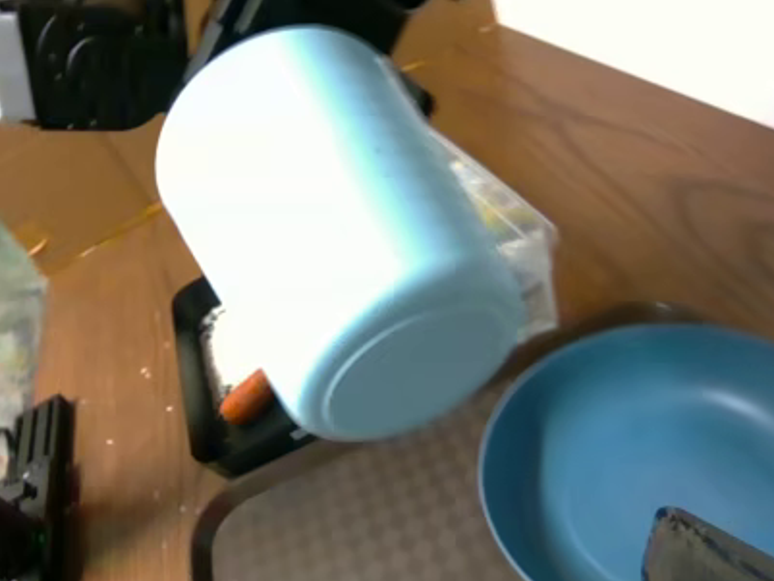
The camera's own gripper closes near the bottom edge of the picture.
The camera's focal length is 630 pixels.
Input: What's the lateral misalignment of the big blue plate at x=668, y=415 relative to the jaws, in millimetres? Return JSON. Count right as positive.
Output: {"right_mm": 218}
